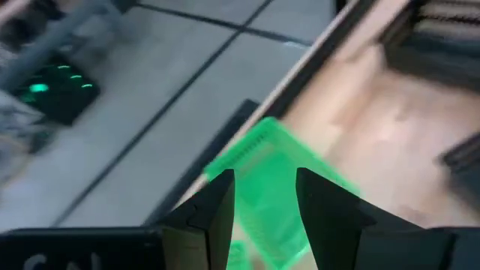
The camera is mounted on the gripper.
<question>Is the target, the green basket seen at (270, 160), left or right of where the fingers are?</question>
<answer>right</answer>
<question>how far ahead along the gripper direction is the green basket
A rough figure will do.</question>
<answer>~9in</answer>
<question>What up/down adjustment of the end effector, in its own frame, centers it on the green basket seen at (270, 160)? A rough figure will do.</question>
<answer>down by 4in</answer>
